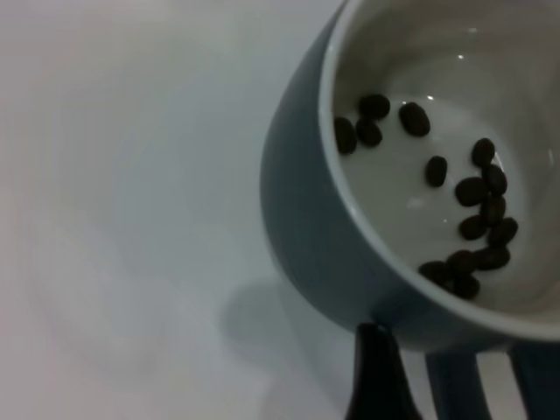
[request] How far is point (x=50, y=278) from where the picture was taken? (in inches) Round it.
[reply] about 7 inches
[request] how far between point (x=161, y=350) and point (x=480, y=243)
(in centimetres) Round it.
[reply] about 11 centimetres
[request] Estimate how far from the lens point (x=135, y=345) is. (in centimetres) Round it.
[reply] about 17 centimetres
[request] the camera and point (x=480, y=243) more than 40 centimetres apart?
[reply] no
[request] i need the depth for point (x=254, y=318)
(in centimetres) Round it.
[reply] about 17 centimetres
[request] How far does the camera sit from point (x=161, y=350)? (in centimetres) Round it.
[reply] about 17 centimetres
